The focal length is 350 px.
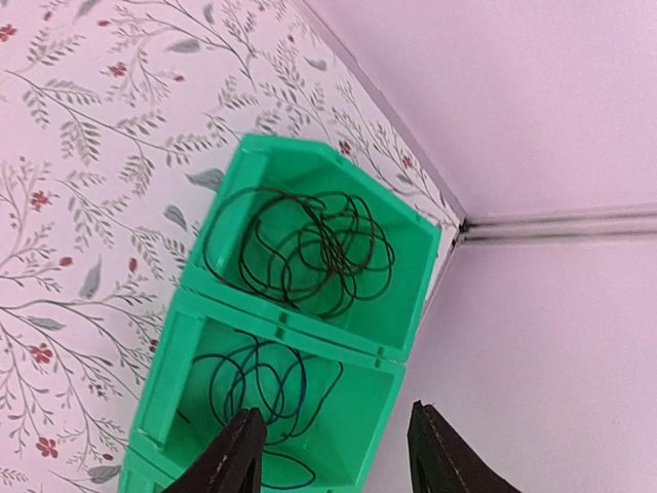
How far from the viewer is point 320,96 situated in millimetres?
324

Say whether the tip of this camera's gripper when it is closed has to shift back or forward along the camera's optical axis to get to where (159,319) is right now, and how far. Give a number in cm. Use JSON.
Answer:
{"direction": "forward", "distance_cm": 13.9}

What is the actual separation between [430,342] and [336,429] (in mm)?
206

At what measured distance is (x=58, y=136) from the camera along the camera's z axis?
18.7cm

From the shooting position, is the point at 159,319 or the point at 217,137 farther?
the point at 217,137

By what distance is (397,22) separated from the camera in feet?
1.006

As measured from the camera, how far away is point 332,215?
300 mm

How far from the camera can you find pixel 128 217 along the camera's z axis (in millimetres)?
221

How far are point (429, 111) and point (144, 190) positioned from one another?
0.321m

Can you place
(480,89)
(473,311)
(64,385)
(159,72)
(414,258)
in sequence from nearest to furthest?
(64,385), (159,72), (414,258), (480,89), (473,311)

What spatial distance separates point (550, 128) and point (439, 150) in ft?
0.500

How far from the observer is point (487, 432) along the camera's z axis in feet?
0.992

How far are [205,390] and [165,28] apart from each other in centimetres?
29.8

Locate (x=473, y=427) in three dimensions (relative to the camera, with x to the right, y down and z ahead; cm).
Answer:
(15.3, 19.5, 31.6)

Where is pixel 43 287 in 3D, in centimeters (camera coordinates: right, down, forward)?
(-19.5, 2.9, 18.2)

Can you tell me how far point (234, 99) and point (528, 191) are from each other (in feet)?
1.180

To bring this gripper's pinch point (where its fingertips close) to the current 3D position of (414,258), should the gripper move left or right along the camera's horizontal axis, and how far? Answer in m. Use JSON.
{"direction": "right", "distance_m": 0.071}

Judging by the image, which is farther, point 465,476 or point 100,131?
point 100,131

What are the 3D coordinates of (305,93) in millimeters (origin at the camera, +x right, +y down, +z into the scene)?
(-23, -143, 313)

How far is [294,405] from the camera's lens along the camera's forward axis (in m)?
0.293

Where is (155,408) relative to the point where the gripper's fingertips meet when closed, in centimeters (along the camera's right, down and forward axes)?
(-11.5, 5.5, 9.9)

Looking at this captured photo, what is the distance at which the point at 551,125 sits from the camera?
0.303 metres

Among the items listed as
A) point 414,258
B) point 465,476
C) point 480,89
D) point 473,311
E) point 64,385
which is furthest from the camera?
point 473,311

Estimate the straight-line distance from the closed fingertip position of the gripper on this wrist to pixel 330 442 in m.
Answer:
0.218

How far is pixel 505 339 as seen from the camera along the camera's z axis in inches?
14.33

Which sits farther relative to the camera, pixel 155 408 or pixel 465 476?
pixel 155 408

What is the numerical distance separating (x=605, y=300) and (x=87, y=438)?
50.3cm
